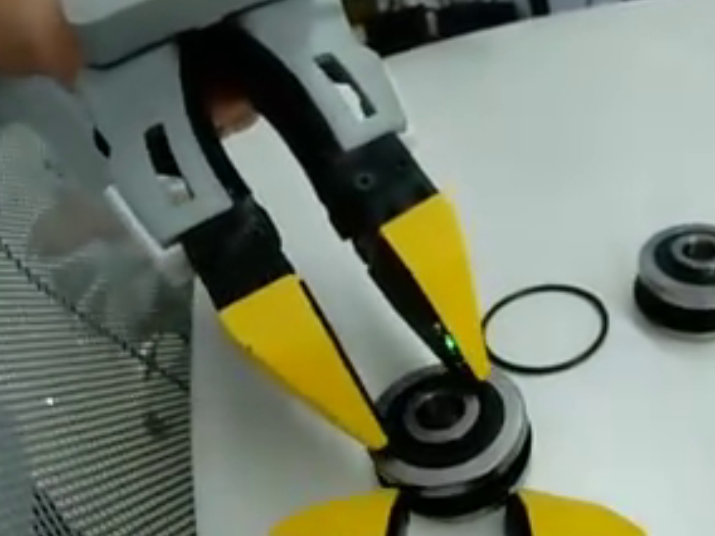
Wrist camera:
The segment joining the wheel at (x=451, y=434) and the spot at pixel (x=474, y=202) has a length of 6.0 in.
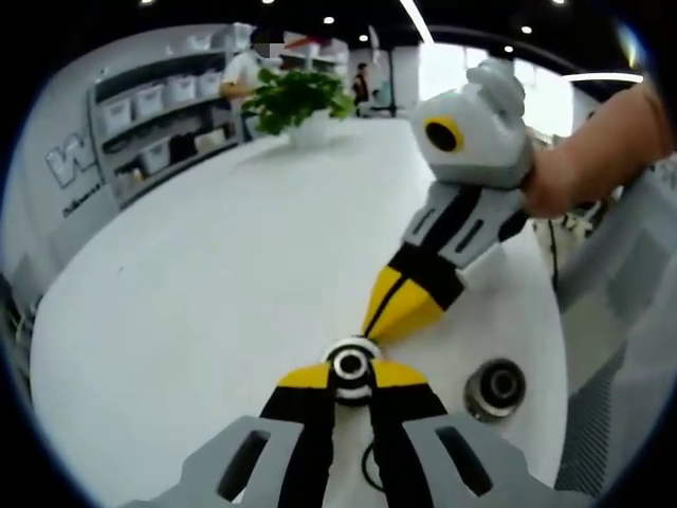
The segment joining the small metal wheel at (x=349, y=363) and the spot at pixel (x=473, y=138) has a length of 5.9 in.
